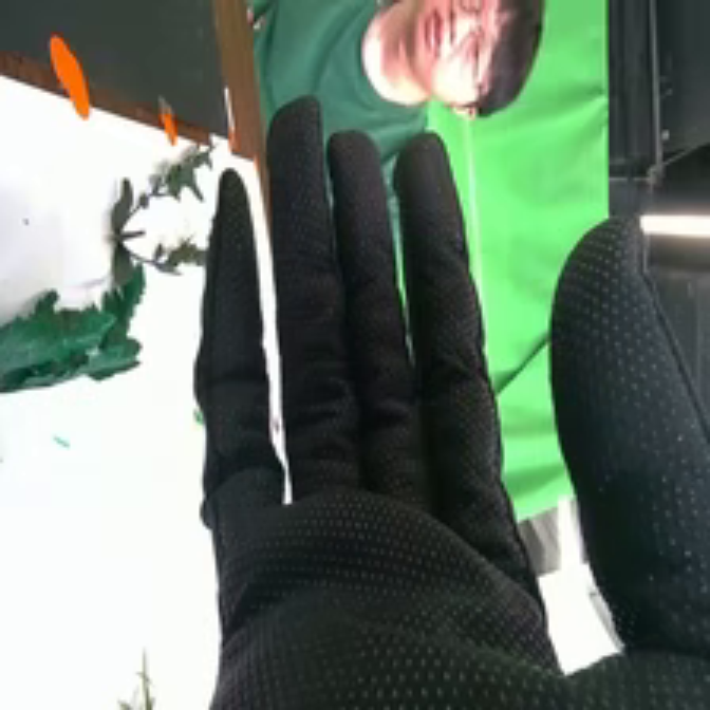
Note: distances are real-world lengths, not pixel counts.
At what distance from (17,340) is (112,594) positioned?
75 mm

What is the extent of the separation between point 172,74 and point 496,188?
88.4 cm

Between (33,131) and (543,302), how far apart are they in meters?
1.087

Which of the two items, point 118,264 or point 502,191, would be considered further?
point 502,191

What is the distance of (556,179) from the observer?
0.959 meters

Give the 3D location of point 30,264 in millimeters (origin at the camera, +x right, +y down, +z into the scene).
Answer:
(-133, -20, 143)

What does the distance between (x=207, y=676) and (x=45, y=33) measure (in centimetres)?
20.9

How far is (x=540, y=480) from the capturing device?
1.091 meters

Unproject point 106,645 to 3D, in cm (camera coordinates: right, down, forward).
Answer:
(-11.3, 7.4, 15.9)

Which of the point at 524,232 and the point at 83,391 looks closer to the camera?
the point at 83,391

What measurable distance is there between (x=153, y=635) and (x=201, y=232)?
15.9 cm

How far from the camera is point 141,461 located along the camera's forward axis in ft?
0.617

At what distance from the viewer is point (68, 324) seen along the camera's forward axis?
0.152 m

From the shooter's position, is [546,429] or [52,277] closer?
[52,277]

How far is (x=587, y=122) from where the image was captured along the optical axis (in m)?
0.939

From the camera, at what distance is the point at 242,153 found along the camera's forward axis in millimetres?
381

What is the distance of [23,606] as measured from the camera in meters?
0.130

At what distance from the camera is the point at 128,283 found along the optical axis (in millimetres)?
191

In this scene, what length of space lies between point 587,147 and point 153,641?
1119 mm

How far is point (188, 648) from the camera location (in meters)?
0.208

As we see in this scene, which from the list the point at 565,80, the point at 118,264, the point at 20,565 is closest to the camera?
the point at 20,565

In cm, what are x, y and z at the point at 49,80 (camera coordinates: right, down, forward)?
(-14.0, -6.9, 16.1)

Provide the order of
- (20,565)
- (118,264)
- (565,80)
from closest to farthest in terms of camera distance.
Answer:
(20,565) < (118,264) < (565,80)
